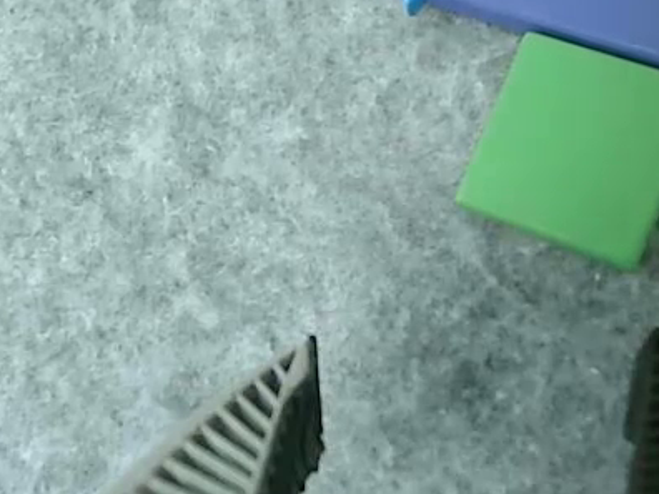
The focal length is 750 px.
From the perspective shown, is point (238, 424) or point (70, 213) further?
point (70, 213)

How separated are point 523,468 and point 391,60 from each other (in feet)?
0.261

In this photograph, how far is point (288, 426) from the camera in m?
0.104

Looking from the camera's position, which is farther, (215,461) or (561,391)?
(561,391)

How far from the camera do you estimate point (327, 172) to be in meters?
0.148

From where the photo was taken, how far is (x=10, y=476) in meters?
0.159

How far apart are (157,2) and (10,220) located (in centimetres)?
5.6

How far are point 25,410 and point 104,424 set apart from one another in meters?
0.017

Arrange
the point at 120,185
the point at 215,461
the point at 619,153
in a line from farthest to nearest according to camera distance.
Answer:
the point at 120,185, the point at 619,153, the point at 215,461

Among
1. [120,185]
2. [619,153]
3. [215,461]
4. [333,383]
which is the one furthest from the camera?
[120,185]

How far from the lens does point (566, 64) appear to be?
121 millimetres

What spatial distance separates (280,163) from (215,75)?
0.082 feet

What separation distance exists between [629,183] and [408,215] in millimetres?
41

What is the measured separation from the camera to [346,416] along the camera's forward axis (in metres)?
0.137

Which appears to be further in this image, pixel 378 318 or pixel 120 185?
pixel 120 185

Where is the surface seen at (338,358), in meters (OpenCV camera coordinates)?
(0.002, 0.021, 0.140)

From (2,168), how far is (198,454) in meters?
0.099

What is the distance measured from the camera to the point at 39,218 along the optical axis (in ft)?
0.538

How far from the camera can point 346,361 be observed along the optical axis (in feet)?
0.458

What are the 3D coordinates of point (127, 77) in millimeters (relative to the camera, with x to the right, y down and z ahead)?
(-43, -36, 165)

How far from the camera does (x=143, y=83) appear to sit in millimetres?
163

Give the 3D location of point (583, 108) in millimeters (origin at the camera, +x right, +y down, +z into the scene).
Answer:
(41, -22, 120)

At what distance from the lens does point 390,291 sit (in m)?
0.140
